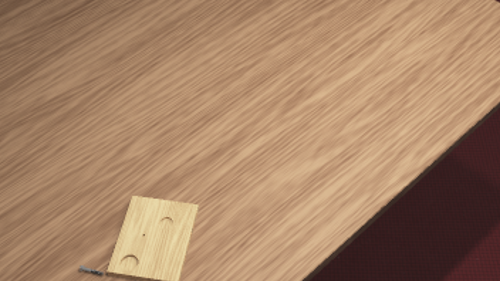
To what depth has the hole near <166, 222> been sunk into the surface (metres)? 0.005 m
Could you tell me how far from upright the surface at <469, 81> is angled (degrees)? 90 deg
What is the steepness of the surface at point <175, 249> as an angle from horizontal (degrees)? 0 deg
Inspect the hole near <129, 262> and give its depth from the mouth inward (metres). 0.007 m
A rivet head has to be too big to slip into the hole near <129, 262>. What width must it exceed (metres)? 0.030 m
